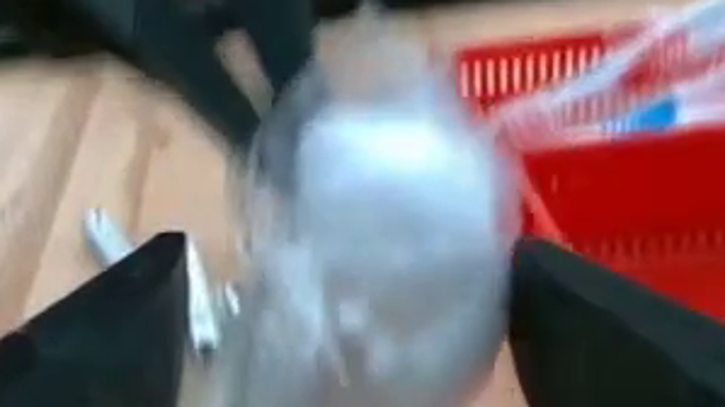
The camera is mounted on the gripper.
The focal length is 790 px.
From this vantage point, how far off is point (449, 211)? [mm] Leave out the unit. 96
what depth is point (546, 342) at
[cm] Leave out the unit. 9.4
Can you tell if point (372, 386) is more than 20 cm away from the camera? no
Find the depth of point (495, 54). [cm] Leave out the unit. 41.7
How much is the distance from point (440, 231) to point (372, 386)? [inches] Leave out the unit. 0.8
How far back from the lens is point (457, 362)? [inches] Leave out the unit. 3.9
